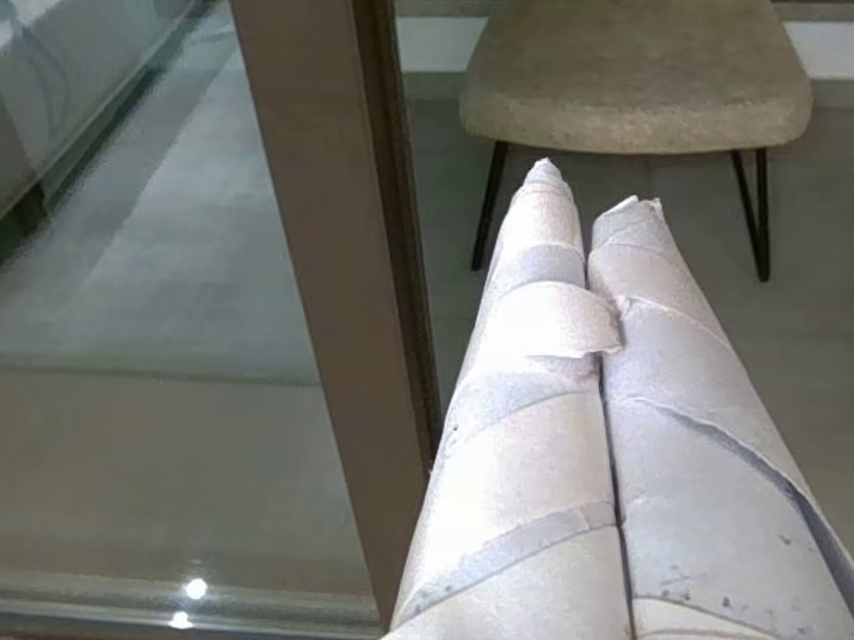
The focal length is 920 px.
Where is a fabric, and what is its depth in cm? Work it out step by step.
Location: (637, 76)
Opposite edges: (467, 70), (804, 72)
Size in the image = √((804 − 467)² + (72 − 70)²) = 337 px
Actual size ≈ 63.4 cm
Depth = focal length × actual size / size in the image = 920 × 63.4 / 337 = 173.1 cm
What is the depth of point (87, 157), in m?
0.727
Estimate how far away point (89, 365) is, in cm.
90.9
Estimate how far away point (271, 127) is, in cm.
66.9
